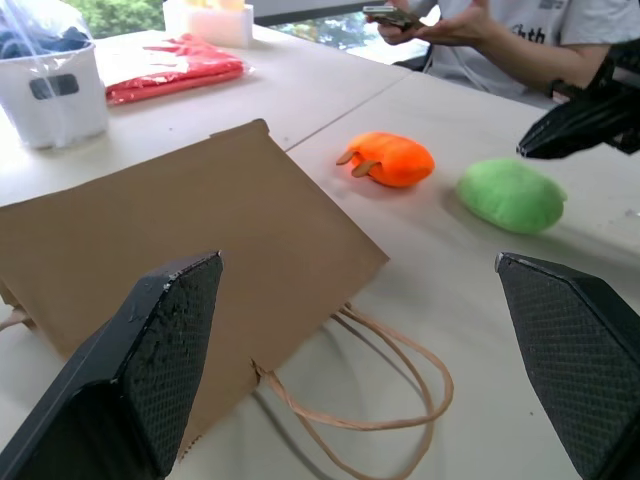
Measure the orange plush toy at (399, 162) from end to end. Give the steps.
Real size: about 8.5 cm
Edge pixels: (348, 148), (432, 171)
Size in the image = sqrt((432 - 348)^2 + (171 - 148)^2) = 87 px
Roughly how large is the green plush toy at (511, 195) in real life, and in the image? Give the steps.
Real size: about 9.0 cm
Edge pixels: (468, 169), (554, 222)
Size in the image = sqrt((554 - 468)^2 + (222 - 169)^2) = 101 px
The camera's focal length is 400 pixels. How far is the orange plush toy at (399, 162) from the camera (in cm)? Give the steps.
Depth = focal length * real size / size in the image = 400 * 8.5 / 87 = 39.1 cm
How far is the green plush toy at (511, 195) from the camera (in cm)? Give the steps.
Depth = focal length * real size / size in the image = 400 * 9.0 / 101 = 35.6 cm
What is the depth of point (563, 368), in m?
0.074
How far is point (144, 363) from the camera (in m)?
0.062
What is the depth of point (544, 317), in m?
0.081
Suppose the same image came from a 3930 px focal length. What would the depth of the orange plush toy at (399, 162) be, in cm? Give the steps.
Depth = focal length * real size / size in the image = 3930 * 8.5 / 87 = 384.0 cm
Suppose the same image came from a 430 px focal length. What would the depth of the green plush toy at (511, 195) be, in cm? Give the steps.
Depth = focal length * real size / size in the image = 430 * 9.0 / 101 = 38.3 cm
